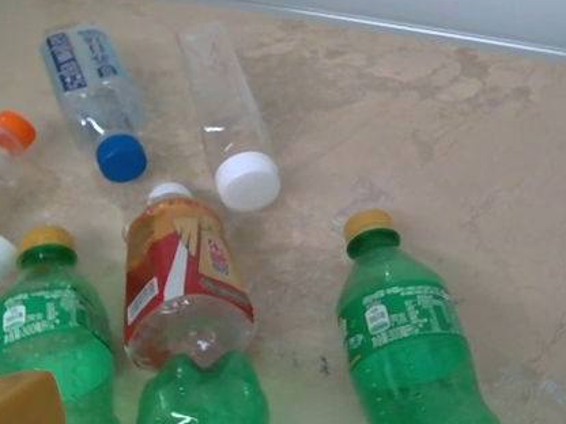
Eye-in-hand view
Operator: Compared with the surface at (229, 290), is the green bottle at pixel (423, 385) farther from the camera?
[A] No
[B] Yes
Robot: A
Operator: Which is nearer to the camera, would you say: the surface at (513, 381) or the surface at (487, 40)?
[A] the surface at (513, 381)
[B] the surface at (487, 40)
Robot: A
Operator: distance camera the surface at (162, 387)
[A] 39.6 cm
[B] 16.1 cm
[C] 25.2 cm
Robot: C
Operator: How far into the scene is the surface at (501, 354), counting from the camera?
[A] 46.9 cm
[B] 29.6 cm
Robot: B
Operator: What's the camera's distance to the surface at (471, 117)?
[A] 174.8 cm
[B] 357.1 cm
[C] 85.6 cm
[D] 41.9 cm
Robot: D
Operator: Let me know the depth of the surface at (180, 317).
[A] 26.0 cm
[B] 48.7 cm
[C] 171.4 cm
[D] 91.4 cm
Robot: A
